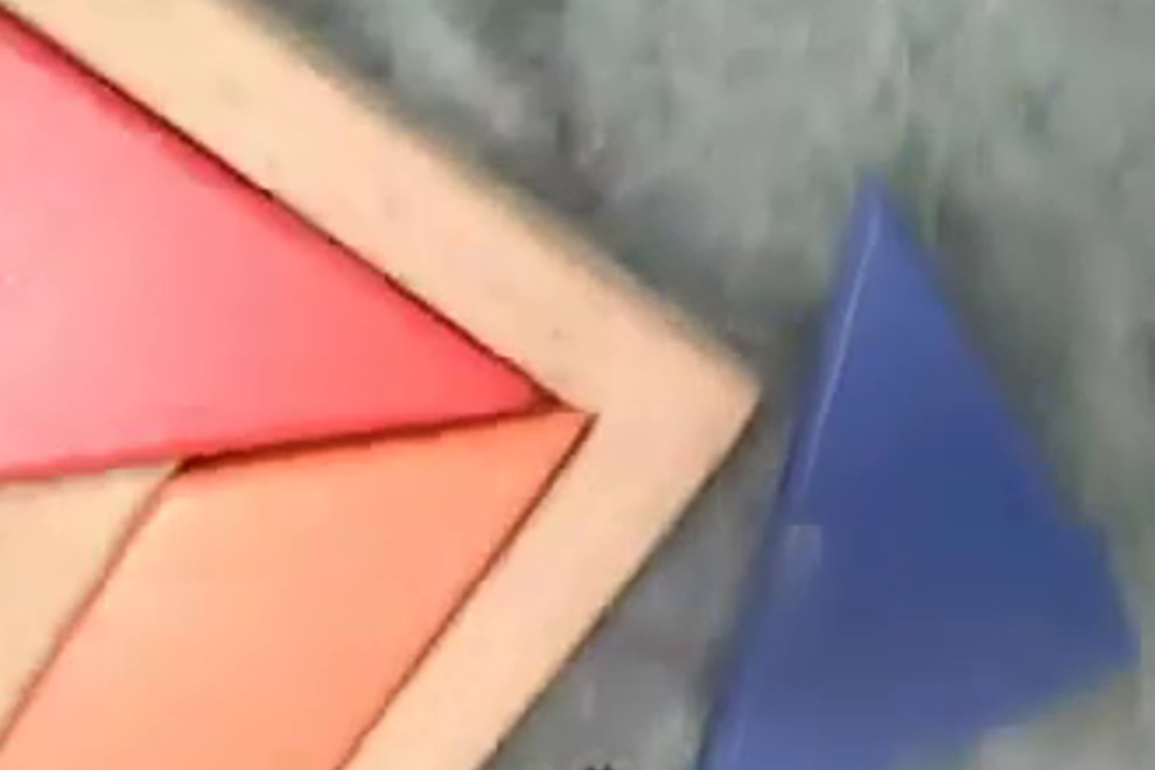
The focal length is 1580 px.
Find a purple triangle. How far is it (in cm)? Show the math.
Location: (897, 565)
Edge pixels: (766, 528), (1132, 636)
Apparent size = sqrt((1132 - 766)^2 + (636 - 528)^2) = 382 px
Real size: about 3.5 cm
Distance from the camera = focal length * real size / apparent size = 1580 * 3.5 / 382 = 14.5 cm
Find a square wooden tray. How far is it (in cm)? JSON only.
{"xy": [656, 393], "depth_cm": 13.2}
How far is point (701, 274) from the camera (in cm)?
13.6
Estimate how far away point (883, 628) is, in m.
0.141
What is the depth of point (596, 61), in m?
0.130
